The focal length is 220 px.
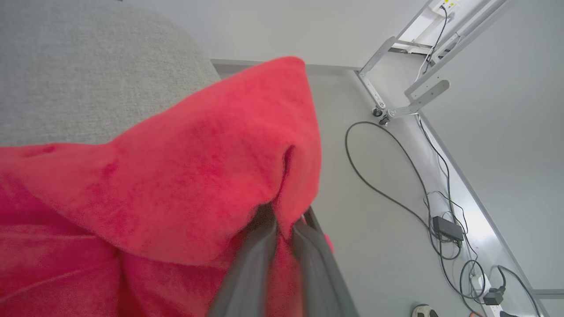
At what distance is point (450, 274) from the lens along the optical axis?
60.9 cm

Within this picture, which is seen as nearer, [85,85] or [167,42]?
[85,85]

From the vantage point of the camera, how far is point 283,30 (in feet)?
1.90

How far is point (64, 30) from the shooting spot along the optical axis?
199 millimetres

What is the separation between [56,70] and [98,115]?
58 mm

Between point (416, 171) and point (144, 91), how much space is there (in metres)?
0.83

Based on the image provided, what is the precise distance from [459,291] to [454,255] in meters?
0.10

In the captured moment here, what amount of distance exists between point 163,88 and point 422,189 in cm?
80.6

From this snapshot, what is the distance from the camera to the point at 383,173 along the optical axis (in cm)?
69.4

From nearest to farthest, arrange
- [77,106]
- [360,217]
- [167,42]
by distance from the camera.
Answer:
1. [77,106]
2. [167,42]
3. [360,217]

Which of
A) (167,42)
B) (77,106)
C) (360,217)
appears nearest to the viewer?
(77,106)

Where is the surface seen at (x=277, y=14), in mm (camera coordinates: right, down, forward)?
(-7, -362, 539)

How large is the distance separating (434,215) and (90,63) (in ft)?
2.87

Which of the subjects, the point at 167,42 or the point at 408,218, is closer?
the point at 167,42

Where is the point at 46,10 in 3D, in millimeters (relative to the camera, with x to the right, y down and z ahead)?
(-238, -152, 204)

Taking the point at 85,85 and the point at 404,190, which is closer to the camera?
the point at 85,85

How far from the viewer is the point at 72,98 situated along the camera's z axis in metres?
0.17

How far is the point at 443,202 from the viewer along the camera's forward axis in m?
0.73

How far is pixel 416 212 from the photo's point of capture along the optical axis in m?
0.67

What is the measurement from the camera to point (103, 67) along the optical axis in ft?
0.64

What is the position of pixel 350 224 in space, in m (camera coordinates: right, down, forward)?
(0.185, 0.175, 0.574)

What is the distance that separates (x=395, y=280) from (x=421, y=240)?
0.522 ft

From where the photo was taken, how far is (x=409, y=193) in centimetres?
69.5
